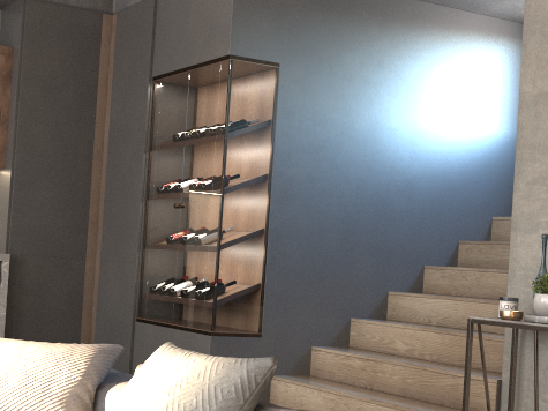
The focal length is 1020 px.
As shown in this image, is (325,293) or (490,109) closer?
(325,293)

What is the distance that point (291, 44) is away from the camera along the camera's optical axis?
20.3 feet

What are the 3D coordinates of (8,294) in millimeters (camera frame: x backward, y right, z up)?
(-6905, -1836, -619)

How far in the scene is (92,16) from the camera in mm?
7295

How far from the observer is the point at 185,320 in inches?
241

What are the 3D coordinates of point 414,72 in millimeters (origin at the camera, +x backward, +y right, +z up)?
(-6697, 890, 850)

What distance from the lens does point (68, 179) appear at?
7.17m

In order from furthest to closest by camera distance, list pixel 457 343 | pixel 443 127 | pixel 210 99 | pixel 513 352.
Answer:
1. pixel 443 127
2. pixel 210 99
3. pixel 457 343
4. pixel 513 352

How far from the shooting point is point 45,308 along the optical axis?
705 centimetres

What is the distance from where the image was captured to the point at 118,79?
7200 millimetres

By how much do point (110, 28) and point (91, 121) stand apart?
0.70 metres

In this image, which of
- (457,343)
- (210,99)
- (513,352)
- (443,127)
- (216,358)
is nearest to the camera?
(216,358)

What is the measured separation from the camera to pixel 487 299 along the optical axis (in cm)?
597

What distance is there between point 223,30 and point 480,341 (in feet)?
7.92

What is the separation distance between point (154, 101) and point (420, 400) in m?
2.68

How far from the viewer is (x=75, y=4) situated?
7.24 m

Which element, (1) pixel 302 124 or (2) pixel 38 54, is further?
(2) pixel 38 54

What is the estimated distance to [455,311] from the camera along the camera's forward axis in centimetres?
605

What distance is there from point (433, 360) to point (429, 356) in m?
0.04

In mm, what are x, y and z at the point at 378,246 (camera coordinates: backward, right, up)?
(-6517, 652, -260)

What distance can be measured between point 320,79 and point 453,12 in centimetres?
118

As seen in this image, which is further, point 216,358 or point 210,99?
point 210,99

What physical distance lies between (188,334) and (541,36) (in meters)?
2.58
